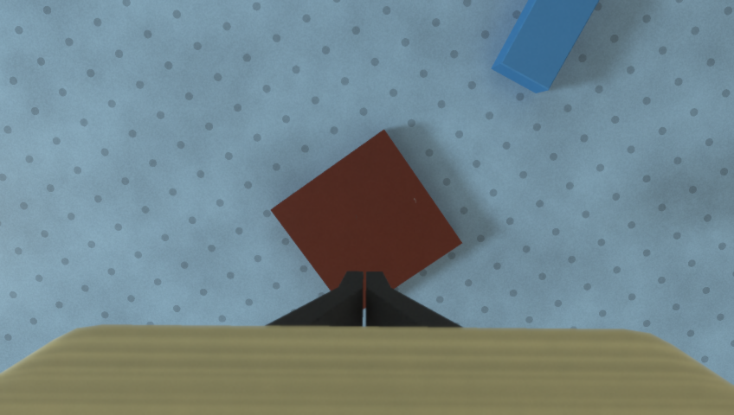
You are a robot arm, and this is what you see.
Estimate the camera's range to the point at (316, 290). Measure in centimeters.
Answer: 22.5 centimeters.
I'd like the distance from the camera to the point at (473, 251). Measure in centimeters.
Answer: 22.2 centimeters.
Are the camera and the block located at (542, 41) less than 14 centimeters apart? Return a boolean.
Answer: False
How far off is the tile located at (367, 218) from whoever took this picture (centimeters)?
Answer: 21.0 centimeters.
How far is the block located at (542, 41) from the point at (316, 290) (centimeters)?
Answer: 14.9 centimeters.
